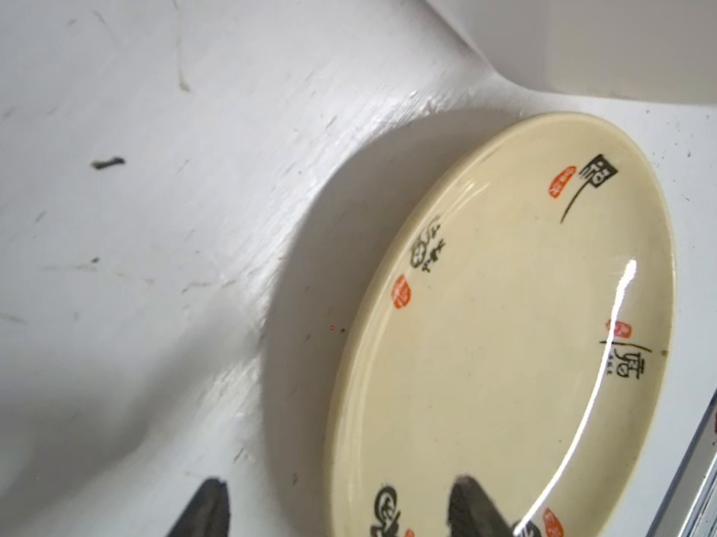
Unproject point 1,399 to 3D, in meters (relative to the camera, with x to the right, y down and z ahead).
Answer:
(-0.063, 0.021, 0.092)

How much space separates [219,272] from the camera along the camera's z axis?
10.9 cm

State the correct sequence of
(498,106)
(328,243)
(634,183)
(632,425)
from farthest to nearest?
(632,425) → (634,183) → (498,106) → (328,243)

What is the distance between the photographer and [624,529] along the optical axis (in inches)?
10.32

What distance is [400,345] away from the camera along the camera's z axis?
143 mm

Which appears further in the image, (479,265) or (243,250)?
(479,265)

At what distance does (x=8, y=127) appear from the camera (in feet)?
0.263

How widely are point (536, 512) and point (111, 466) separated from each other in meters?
0.148

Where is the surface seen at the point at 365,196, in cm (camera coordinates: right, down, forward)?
(0.2, -1.7, 12.5)

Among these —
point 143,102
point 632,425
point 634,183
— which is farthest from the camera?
point 632,425

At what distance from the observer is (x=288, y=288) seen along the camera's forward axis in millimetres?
120

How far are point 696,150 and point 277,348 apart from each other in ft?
0.659

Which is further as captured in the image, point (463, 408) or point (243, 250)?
point (463, 408)

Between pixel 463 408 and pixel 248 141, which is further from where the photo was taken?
pixel 463 408

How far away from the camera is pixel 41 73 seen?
81 mm

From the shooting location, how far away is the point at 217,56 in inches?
3.77

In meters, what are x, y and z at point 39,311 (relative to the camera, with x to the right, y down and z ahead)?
(-0.057, 0.007, 0.091)

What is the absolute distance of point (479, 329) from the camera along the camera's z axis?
16.3 centimetres

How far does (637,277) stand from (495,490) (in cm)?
8.8

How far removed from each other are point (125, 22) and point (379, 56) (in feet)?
0.183

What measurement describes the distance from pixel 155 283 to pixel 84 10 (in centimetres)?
4.8

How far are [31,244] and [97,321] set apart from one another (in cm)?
1.8

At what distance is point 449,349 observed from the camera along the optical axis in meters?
0.157
